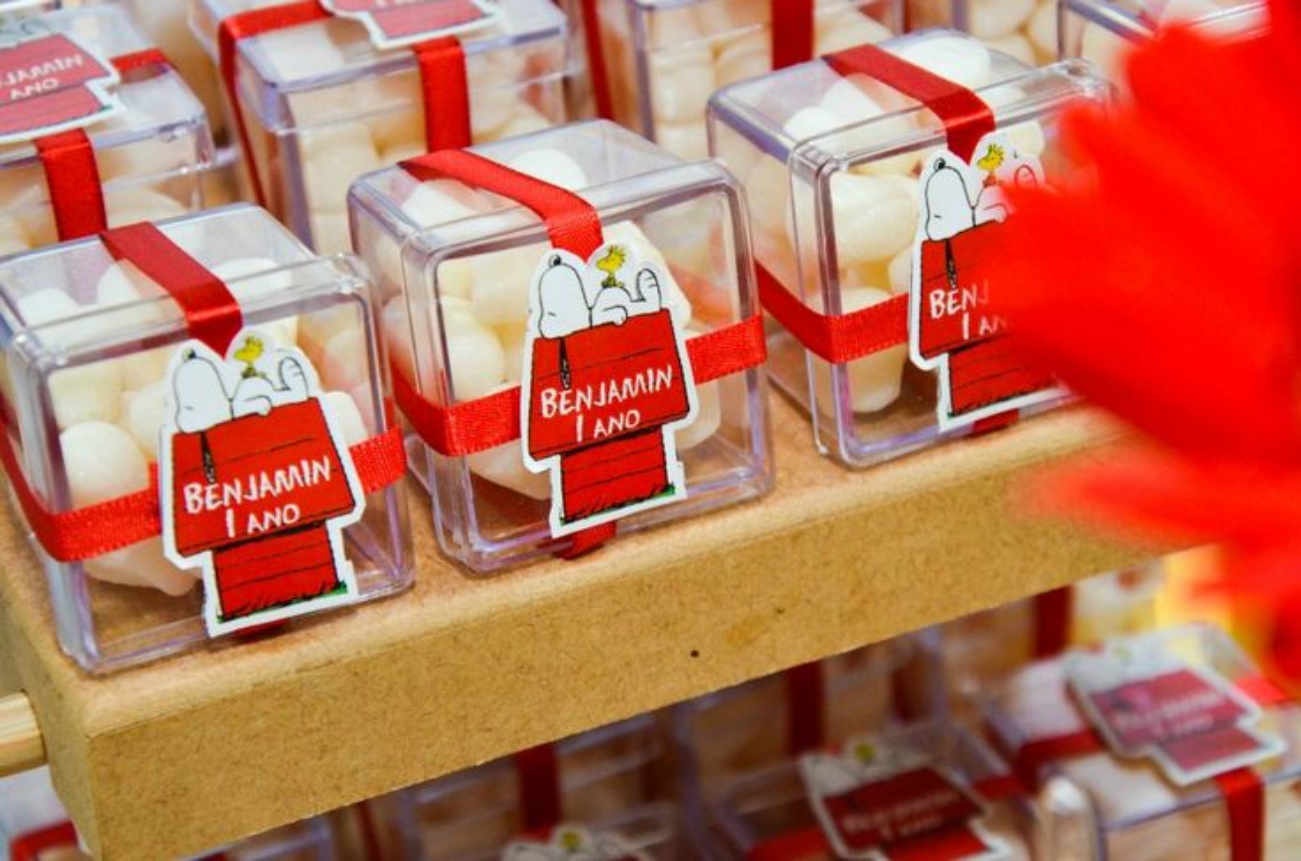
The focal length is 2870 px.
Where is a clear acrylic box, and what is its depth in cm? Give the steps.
Pixel: (490, 312)
Opposite edges: (494, 145), (635, 527)
Apparent span = sqrt((635 - 494)^2 + (527 - 145)^2) = 407 px
True span ≈ 5.9 cm
Distance = focal length * true span / apparent span = 2870 * 5.9 / 407 = 41.6 cm
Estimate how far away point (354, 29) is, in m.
0.463
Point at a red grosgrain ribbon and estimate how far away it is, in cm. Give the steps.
Pixel: (506, 403)
Opposite edges: (414, 428), (764, 343)
Apparent span = sqrt((764 - 414)^2 + (428 - 343)^2) = 360 px
True span ≈ 5.1 cm
Distance = focal length * true span / apparent span = 2870 * 5.1 / 360 = 40.7 cm
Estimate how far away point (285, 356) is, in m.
0.384
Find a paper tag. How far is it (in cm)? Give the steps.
Pixel: (257, 485)
Opposite edges: (232, 343), (281, 619)
Apparent span = sqrt((281 - 232)^2 + (619 - 343)^2) = 280 px
True span ≈ 3.8 cm
Distance = focal length * true span / apparent span = 2870 * 3.8 / 280 = 39.0 cm
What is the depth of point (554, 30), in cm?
46.4
